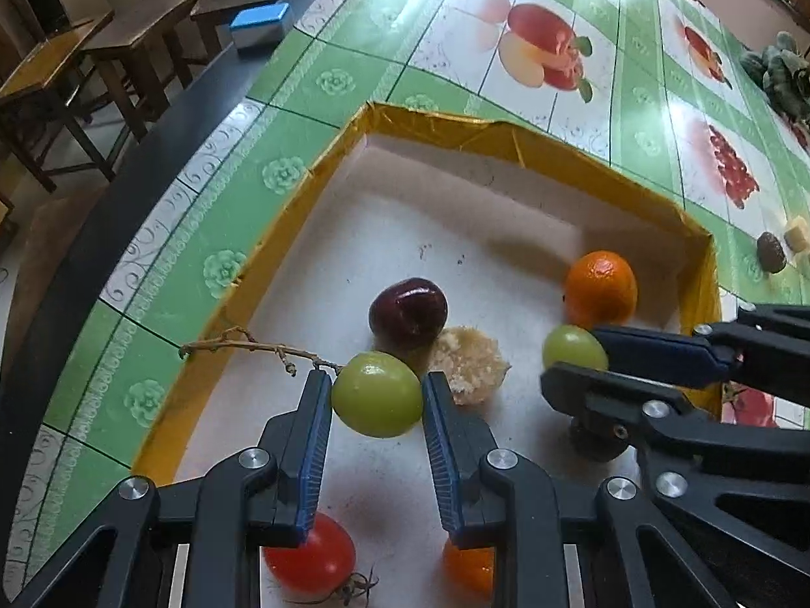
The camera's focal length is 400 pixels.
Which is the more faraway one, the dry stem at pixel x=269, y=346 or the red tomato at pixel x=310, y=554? the dry stem
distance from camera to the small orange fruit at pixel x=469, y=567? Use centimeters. 10.7 cm
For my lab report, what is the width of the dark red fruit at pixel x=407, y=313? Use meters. 0.029 m
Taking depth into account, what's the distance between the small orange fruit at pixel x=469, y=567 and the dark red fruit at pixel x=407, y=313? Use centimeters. 9.3 cm
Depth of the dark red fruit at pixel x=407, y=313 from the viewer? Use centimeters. 14.4 cm
